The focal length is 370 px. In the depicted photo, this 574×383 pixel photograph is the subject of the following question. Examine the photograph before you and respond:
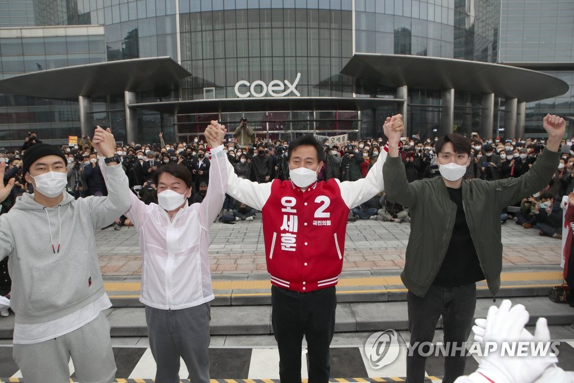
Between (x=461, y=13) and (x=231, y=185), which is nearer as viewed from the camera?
(x=231, y=185)

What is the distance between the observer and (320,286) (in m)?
2.78

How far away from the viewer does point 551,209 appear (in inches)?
313

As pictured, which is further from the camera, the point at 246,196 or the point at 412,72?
the point at 412,72

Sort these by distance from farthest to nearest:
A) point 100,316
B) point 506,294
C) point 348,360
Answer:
point 506,294 → point 348,360 → point 100,316

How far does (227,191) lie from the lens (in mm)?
2924

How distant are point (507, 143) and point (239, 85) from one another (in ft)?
80.7

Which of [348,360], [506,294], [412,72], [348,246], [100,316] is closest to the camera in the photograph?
[100,316]

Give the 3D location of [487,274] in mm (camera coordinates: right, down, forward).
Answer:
(1573, 647, 2893)

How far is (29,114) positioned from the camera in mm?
43062

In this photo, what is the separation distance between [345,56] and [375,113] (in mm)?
6324

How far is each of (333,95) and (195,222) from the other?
33.5 metres

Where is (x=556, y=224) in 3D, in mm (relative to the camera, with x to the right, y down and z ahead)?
(5776, 715, 7922)

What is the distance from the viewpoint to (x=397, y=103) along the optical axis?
117 ft

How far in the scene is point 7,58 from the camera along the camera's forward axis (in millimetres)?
39750

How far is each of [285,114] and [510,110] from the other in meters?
29.6

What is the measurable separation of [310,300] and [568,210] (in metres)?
4.05

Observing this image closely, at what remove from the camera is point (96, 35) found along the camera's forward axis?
3712cm

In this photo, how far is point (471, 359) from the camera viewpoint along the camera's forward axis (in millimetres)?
3854

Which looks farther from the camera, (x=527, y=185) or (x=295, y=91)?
(x=295, y=91)

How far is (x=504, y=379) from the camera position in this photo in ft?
4.24

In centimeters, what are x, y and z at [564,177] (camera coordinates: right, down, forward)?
(613, -32, 816)

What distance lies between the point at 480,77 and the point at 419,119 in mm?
6474
